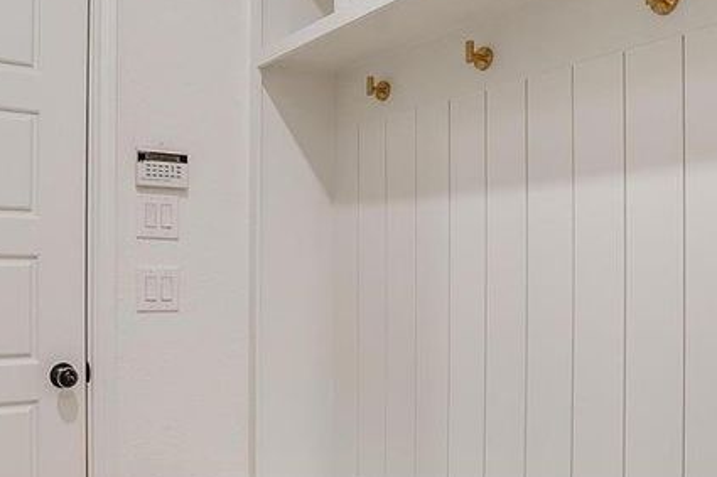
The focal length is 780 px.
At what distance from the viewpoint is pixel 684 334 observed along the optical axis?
4.95ft

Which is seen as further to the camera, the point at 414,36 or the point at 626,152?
the point at 414,36

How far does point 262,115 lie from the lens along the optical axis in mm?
2301

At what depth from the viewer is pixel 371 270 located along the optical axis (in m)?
2.27

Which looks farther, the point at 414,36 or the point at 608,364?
the point at 414,36

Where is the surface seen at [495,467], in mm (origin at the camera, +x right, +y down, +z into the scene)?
(328, 556, 1869)

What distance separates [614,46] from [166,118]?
1.18 m

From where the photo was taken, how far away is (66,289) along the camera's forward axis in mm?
1961

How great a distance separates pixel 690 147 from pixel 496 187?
482 mm

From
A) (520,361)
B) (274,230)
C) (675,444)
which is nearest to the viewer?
(675,444)

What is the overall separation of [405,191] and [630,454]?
0.91m

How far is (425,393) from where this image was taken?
207 cm

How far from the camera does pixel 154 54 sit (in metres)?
2.15

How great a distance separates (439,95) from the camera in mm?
2057

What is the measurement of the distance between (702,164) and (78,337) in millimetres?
1498

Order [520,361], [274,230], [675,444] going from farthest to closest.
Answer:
[274,230], [520,361], [675,444]

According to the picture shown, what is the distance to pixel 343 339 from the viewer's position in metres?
2.38

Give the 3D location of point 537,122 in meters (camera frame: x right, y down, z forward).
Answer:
(0.40, -0.26, 1.80)

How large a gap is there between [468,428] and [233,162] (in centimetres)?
101

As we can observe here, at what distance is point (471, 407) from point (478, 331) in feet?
0.63

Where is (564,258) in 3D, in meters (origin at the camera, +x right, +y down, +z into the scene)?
(0.45, 0.05, 1.73)

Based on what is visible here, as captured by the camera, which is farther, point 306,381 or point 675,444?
point 306,381

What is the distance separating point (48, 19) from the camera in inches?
77.8
